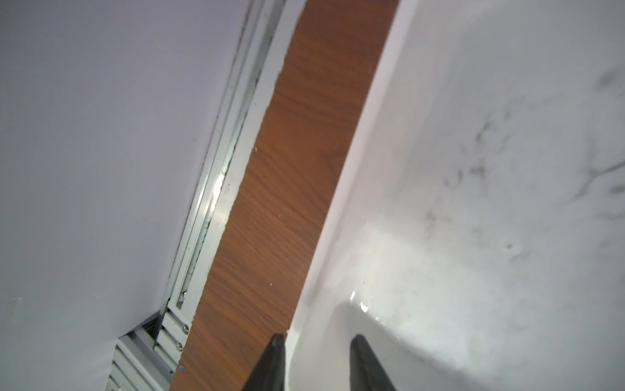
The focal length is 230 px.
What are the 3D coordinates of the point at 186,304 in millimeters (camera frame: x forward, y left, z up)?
(251, 140, -114)

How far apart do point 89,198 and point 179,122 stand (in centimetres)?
9.1

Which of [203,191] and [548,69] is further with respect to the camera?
[203,191]

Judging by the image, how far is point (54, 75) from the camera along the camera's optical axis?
137 mm

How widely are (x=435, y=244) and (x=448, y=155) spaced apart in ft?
0.159

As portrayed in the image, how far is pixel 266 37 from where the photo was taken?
7.14 inches

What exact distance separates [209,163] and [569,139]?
0.255 metres

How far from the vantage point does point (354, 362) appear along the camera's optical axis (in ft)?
0.281

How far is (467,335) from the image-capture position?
0.131 meters

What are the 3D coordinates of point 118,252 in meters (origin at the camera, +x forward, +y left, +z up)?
(0.228, 0.195, -0.054)

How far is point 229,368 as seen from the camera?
0.679 feet

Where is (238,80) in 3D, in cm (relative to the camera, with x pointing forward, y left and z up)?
(20.1, 6.4, 9.4)

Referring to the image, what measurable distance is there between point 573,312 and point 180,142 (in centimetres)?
29.8

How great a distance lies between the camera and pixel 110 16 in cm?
14.2

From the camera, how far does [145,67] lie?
170 mm

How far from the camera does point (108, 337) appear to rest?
27.0 cm

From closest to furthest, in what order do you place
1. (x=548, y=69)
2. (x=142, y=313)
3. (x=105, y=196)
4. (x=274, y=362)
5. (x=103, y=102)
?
(x=274, y=362) < (x=548, y=69) < (x=103, y=102) < (x=105, y=196) < (x=142, y=313)

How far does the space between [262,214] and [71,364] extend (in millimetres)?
292

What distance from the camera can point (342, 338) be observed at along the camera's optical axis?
0.527 ft

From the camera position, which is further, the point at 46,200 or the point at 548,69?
the point at 46,200

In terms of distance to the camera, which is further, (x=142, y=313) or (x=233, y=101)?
(x=142, y=313)

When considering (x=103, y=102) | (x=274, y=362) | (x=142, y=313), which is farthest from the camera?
(x=142, y=313)

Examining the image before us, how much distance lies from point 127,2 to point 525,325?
291 millimetres
